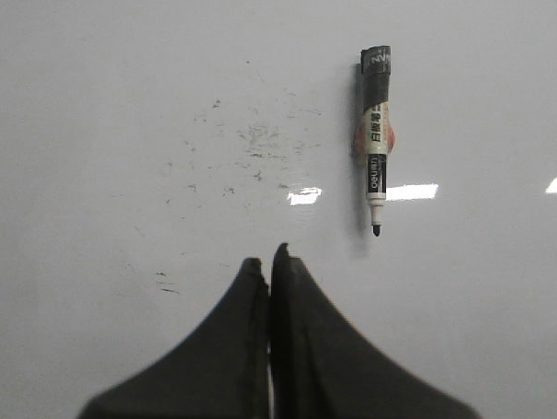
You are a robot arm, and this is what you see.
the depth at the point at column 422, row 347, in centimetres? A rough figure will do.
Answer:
35
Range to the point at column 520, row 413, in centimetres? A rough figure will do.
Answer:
34
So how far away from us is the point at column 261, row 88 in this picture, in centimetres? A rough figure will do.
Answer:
35
